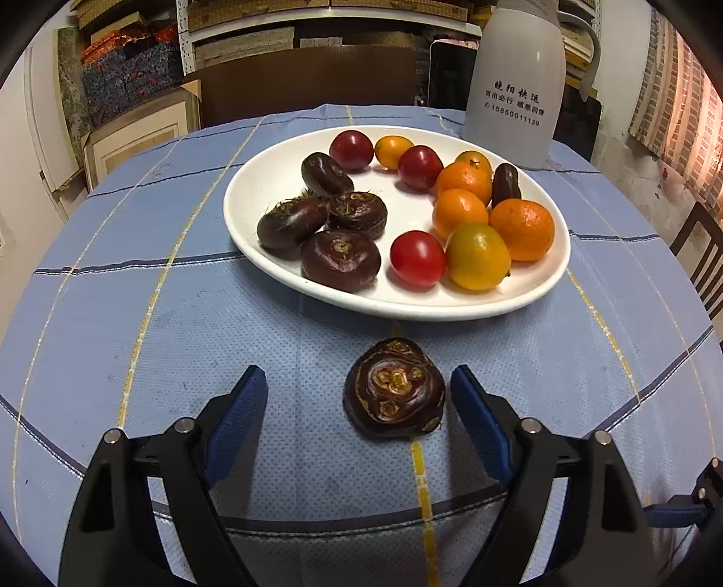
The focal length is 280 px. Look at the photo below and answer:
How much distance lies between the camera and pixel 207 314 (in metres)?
0.149

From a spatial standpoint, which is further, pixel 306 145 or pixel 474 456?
pixel 306 145

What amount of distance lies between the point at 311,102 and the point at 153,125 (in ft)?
2.106

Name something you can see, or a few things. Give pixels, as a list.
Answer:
- blue-clothed table [113, 316]
- dark water chestnut [394, 389]

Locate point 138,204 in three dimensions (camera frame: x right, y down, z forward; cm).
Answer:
(-26.1, -11.1, 24.1)

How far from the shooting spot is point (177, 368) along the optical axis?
0.126 metres

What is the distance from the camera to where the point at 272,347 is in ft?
0.449

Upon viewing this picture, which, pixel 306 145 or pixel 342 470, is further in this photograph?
pixel 306 145

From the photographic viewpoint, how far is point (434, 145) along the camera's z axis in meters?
0.261

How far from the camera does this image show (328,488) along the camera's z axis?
0.311 ft

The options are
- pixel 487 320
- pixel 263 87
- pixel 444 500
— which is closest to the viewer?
pixel 444 500

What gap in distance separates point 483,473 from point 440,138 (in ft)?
0.985

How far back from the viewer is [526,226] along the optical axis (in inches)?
5.50

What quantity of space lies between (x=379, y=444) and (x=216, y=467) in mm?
70

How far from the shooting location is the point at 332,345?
0.139 metres

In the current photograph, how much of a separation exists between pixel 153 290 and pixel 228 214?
83 millimetres

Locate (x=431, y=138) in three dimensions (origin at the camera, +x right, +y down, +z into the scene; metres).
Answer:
(0.081, -0.174, 0.261)

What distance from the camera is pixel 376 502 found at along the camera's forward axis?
0.092 meters
